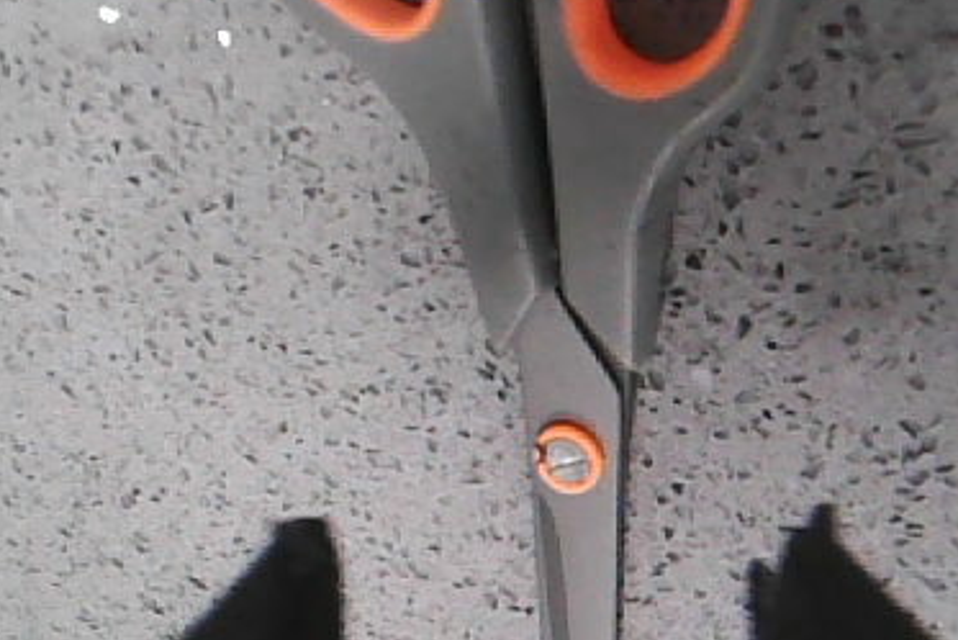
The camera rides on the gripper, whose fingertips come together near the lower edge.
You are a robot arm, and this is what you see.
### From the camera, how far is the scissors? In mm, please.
157 mm

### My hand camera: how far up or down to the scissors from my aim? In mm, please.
Up 32 mm

